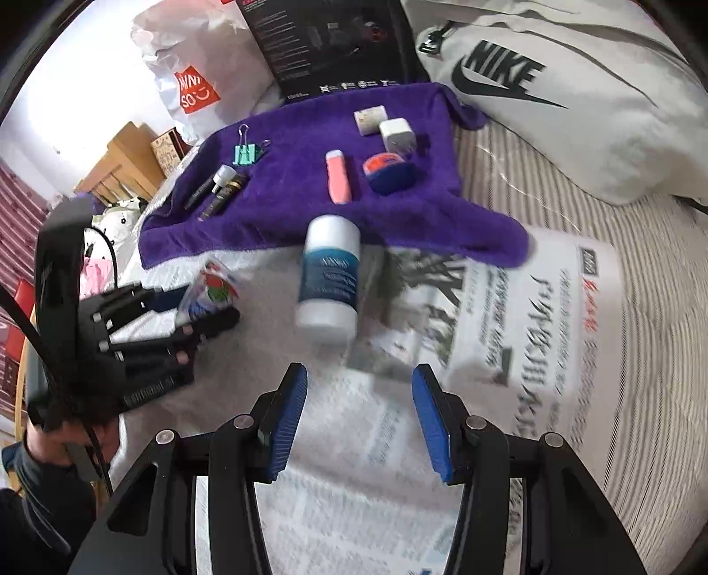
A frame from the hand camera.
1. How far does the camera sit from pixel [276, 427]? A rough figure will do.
Pixel [276, 427] sits about 0.07 m away.
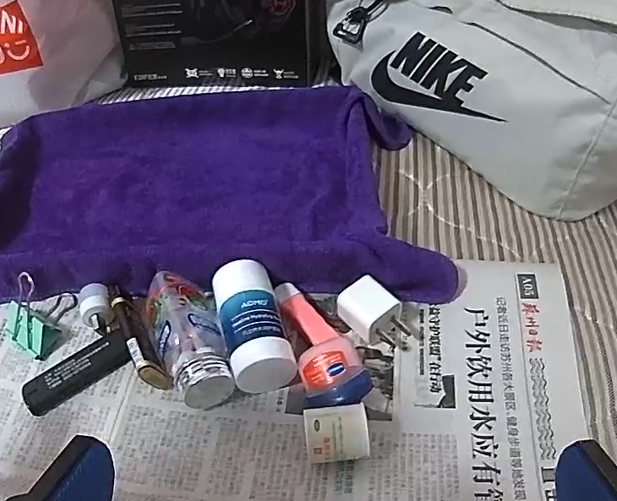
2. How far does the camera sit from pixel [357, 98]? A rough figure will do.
Pixel [357, 98] sits about 0.43 m away.
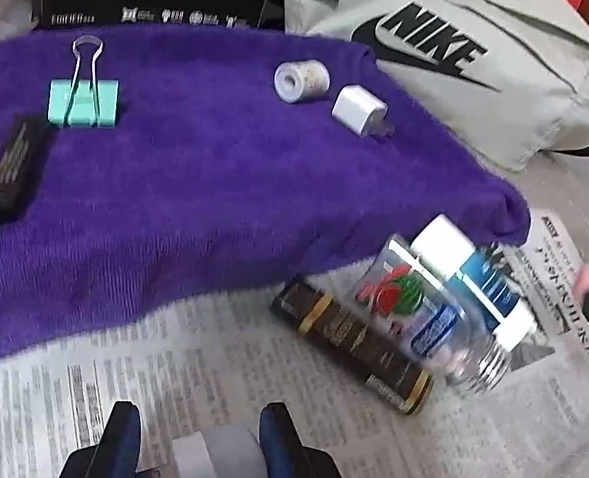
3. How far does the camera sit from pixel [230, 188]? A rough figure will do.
Pixel [230, 188] sits about 0.22 m away.
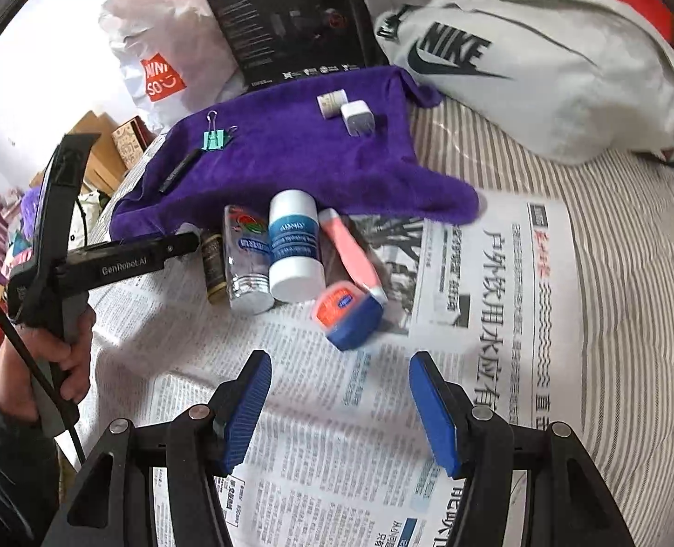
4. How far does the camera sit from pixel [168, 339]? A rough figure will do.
Pixel [168, 339] sits about 0.21 m away.
